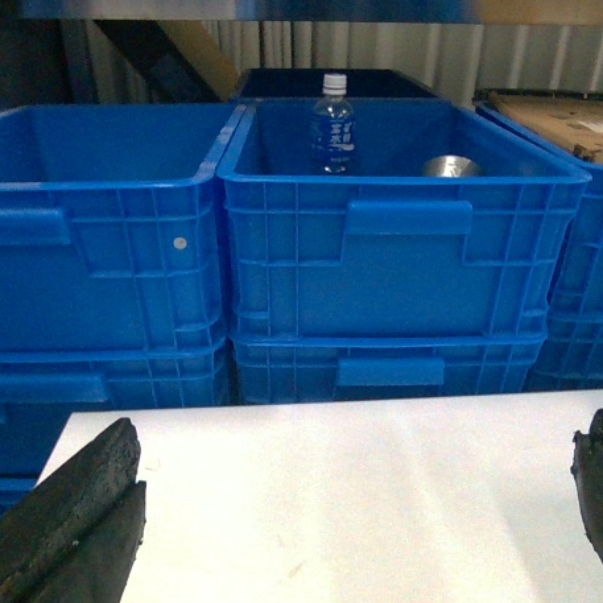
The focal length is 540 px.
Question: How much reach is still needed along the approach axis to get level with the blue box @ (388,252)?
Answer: Around 35.7 centimetres forward.

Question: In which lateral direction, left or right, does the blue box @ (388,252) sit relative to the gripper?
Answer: Right, judging by the image.

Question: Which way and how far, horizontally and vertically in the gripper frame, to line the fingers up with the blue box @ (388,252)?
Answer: It's 5.9 centimetres right and 11.6 centimetres down.

